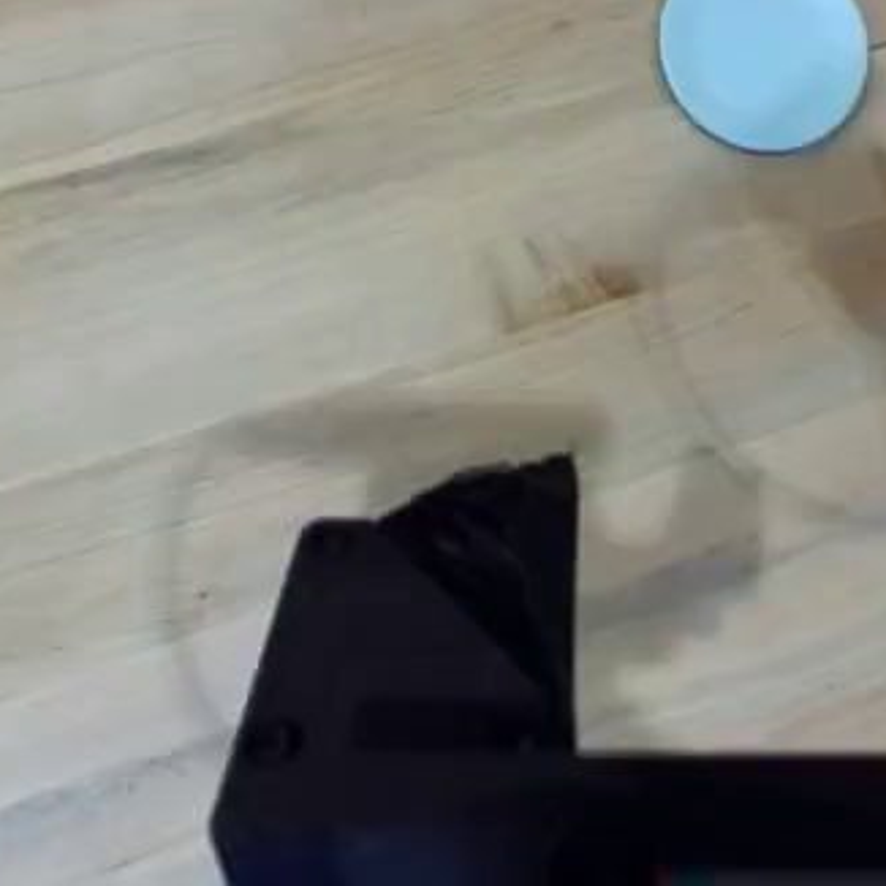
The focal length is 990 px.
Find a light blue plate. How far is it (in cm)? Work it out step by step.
Pixel: (767, 44)
Edges: (659, 47), (871, 47)
Apparent size = 871 − 659 = 212 px
Real size ≈ 11.7 cm
Depth = focal length × real size ÷ apparent size = 990 × 11.7 ÷ 212 = 54.6 cm
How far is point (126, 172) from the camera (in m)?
0.480
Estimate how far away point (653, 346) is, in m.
0.513
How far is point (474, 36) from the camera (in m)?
0.512
